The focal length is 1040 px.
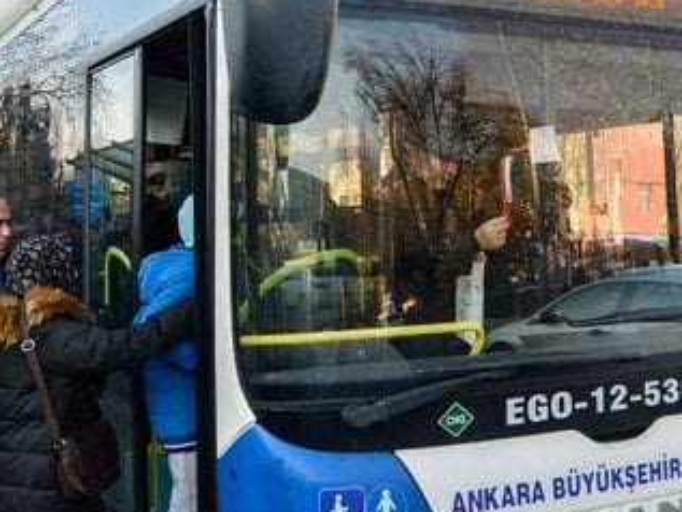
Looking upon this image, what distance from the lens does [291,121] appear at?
2607mm

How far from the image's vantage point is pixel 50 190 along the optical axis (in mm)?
4720

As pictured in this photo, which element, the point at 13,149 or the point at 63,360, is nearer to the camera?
the point at 63,360

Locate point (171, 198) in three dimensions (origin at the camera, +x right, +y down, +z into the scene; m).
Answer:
(-0.62, -0.21, 3.83)

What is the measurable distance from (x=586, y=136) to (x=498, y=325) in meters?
0.69

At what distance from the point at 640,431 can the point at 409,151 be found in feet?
3.76

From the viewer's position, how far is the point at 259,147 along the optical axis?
2960mm

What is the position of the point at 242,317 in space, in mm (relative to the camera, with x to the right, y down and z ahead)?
(-280, 174, 2962)

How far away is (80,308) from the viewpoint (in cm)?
329

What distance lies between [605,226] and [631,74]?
1.73 feet

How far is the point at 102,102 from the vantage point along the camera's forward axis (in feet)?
13.6

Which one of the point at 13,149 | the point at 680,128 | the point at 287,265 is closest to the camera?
the point at 287,265

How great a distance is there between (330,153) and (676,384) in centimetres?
135

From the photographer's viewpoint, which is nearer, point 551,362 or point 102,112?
point 551,362

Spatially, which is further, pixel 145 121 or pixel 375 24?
pixel 145 121

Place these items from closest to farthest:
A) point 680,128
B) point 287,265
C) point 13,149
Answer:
point 287,265
point 680,128
point 13,149

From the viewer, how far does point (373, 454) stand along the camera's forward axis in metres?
2.89

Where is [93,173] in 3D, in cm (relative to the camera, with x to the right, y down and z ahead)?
(-99, -33, 419)

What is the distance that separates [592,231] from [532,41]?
0.63 metres

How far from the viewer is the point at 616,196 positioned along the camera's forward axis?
339 cm

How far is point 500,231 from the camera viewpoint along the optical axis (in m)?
3.20

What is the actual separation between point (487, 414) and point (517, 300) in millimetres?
385

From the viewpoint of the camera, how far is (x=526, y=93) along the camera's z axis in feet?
10.7
